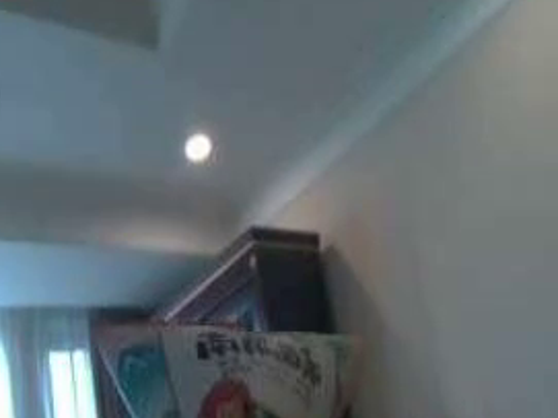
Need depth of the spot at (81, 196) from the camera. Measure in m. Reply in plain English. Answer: The spot at (81, 196) lies at roughly 3.38 m from the camera.
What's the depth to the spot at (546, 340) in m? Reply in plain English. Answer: Along the camera's viewing axis, the spot at (546, 340) is 2.42 m out.
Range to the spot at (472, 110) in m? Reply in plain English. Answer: In camera coordinates, the spot at (472, 110) has a depth of 2.75 m.
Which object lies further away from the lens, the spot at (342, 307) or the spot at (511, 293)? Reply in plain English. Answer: From the camera's viewpoint, the farther of the spot at (342, 307) and the spot at (511, 293) is the spot at (342, 307).
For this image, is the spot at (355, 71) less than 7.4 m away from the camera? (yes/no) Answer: yes
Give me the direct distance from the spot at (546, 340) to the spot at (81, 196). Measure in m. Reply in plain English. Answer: Measured in 3D, the distance from the spot at (546, 340) to the spot at (81, 196) is 2.21 m.
